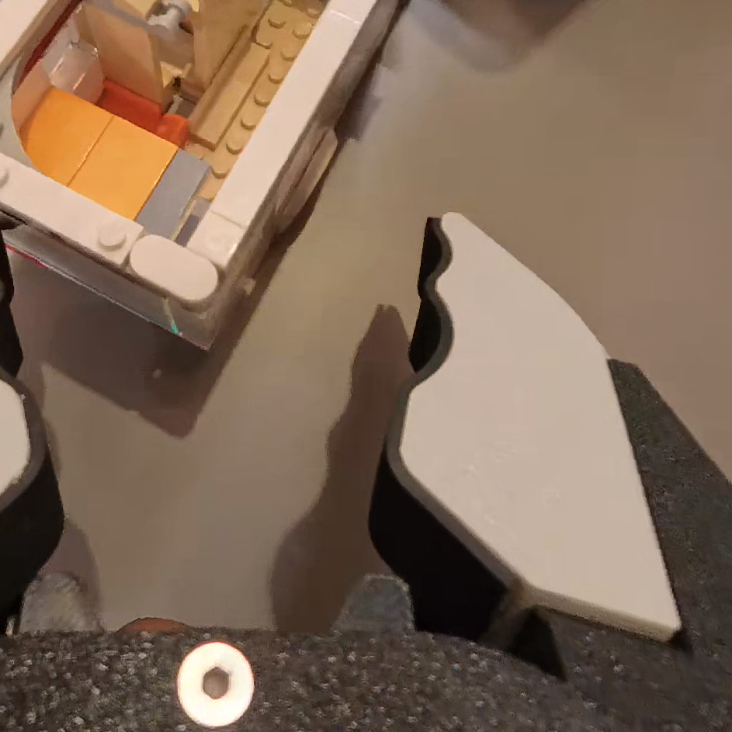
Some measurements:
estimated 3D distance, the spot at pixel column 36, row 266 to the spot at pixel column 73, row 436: 48 mm
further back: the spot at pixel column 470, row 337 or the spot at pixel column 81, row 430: the spot at pixel column 81, row 430
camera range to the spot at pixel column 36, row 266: 156 mm
